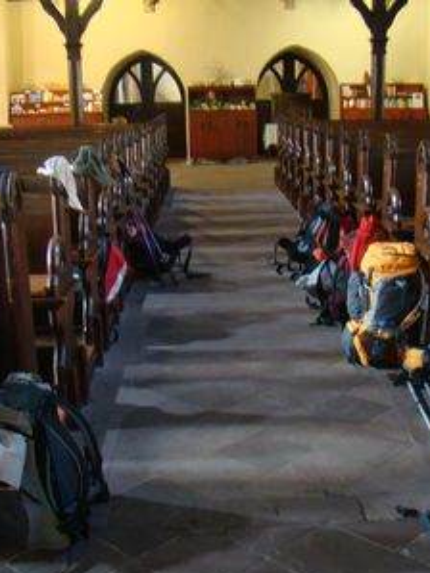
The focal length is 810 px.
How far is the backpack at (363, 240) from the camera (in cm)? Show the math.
Edges: (374, 212), (349, 273)
True size: about 33.9 cm
Apparent size = sqrt((374 - 349)^2 + (273 - 212)^2) = 66 px
Depth = focal length * true size / apparent size = 810 * 33.9 / 66 = 416.0 cm
